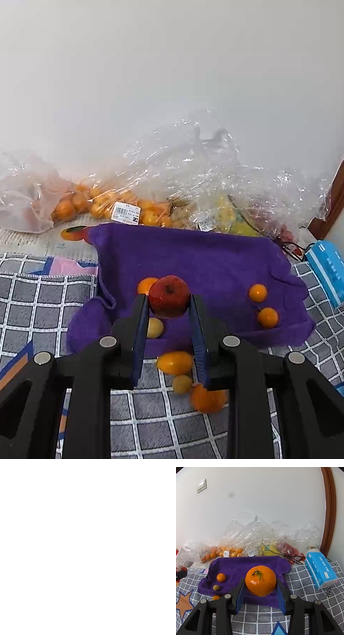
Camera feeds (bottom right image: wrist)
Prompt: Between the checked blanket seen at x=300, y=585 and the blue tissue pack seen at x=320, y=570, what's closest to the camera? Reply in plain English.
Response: the blue tissue pack

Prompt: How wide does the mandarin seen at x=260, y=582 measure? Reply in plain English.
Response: About 4.1 cm, judging by the image.

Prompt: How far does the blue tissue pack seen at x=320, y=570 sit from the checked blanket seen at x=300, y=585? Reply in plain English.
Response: approx 9.6 cm

